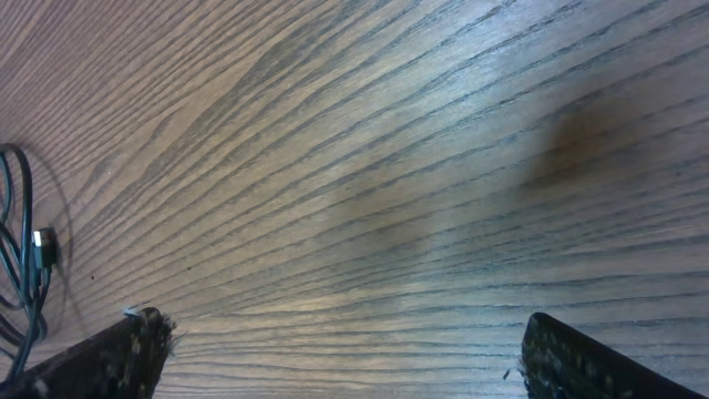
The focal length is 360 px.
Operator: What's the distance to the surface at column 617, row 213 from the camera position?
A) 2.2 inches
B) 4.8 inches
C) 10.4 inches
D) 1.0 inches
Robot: B)
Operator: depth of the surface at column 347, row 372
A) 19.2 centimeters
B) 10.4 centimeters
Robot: A)
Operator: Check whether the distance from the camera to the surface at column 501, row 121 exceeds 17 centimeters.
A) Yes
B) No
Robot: B)
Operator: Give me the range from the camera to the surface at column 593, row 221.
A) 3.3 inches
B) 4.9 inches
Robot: B)
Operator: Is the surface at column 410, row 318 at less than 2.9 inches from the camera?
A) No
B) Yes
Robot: A)
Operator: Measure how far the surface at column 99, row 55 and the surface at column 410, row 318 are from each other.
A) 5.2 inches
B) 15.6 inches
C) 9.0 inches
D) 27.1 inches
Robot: C)
